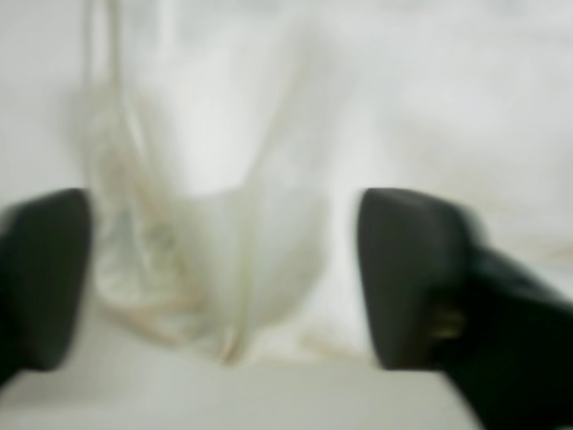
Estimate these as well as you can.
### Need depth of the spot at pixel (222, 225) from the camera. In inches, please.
I'd say 6.0 inches.

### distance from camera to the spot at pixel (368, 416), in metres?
Maybe 0.169 metres.

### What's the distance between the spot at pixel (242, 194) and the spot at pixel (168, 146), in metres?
approx 0.031 metres

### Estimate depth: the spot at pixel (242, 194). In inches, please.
That's 6.0 inches.

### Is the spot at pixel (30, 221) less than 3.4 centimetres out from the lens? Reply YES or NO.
NO

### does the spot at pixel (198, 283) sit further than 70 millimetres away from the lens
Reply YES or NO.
YES

